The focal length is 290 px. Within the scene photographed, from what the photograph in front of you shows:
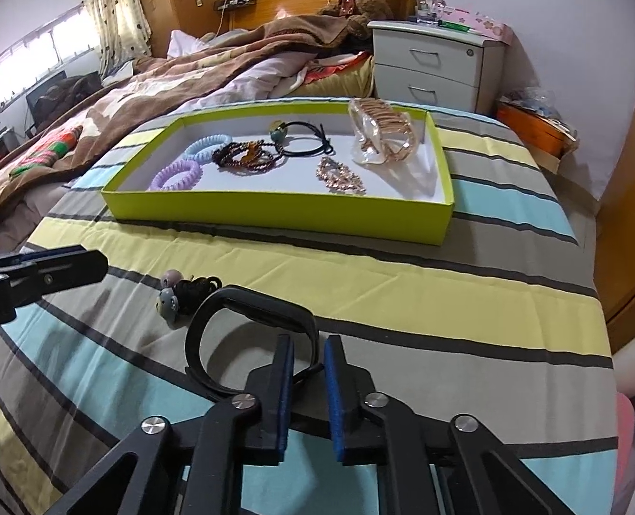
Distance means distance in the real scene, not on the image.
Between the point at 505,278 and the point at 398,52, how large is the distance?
946 mm

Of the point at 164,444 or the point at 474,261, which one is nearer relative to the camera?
the point at 164,444

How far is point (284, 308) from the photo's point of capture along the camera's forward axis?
0.13 meters

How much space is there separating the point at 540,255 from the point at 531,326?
61 millimetres

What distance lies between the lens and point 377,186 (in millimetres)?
214

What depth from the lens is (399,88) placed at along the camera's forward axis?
877 millimetres

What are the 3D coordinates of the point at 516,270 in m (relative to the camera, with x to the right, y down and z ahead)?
(0.127, 0.006, 0.156)

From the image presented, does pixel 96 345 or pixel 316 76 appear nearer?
pixel 96 345

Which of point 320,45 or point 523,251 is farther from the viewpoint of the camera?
point 320,45

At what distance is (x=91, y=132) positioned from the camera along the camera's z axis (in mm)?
634

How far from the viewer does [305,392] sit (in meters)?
0.12

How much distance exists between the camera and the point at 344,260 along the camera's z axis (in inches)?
6.78

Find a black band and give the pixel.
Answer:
(232, 301)

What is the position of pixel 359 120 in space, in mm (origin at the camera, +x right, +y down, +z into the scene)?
(37, -119, 233)

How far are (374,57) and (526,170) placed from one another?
34.38 inches

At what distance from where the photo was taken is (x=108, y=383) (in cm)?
12.6

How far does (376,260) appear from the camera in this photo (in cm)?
17.0

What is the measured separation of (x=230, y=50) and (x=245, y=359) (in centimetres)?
124.9
